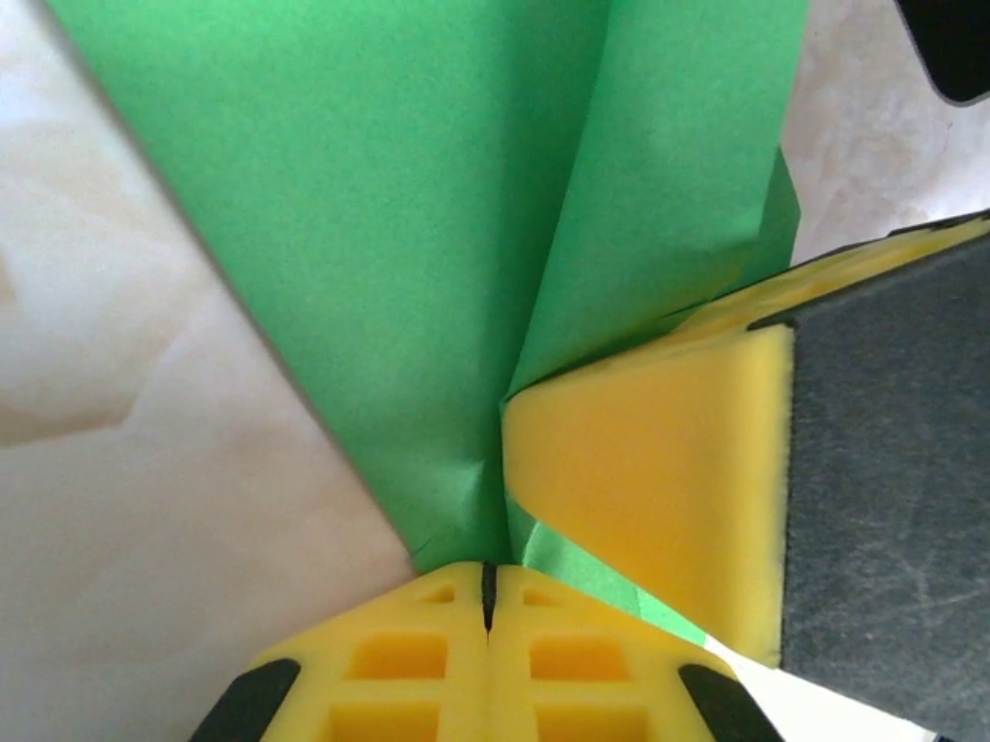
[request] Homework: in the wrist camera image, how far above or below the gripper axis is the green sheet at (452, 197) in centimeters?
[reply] up by 5.8
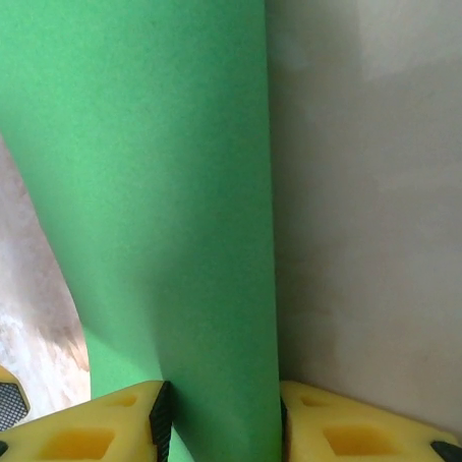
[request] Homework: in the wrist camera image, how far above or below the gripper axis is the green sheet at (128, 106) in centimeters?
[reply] up by 6.3
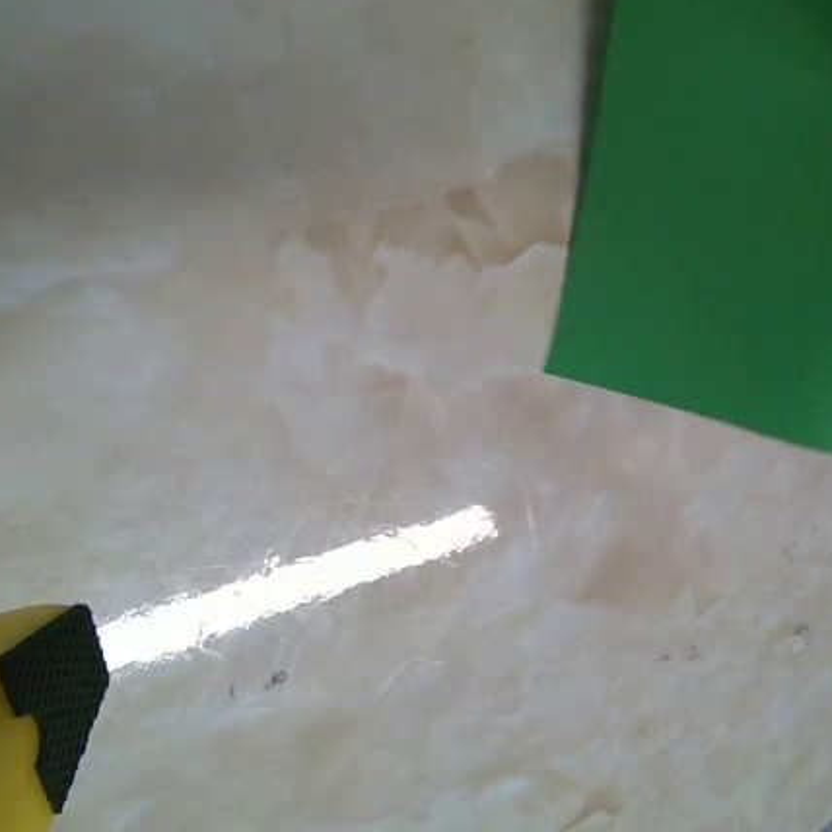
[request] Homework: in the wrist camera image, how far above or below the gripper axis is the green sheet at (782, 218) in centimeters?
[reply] up by 2.8
